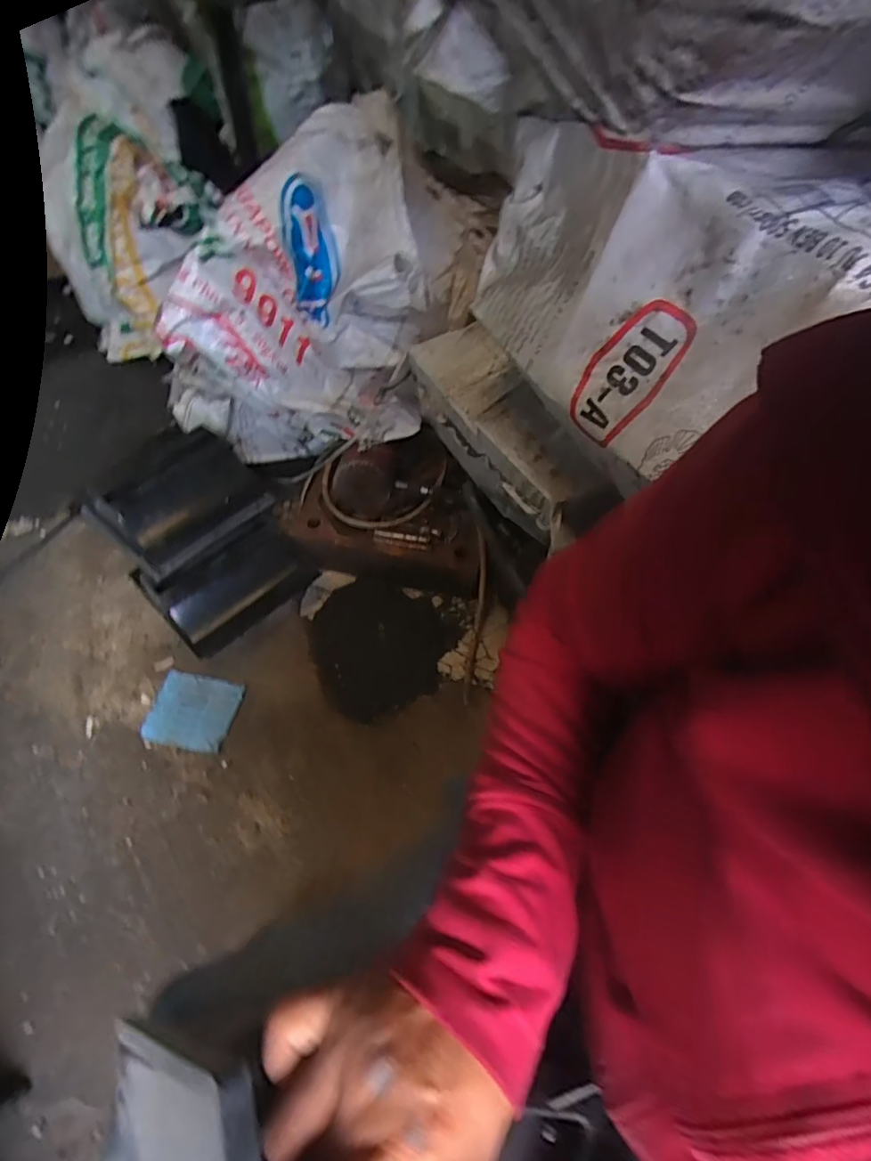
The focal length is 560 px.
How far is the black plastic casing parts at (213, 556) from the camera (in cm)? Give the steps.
Edge pixels: (143, 446), (271, 612)
Physical size ≈ 37.0 cm
Apparent size = √((271 - 143)² + (612 - 446)²) = 210 px
Depth = focal length · physical size / apparent size = 560 · 37.0 / 210 = 98.7 cm
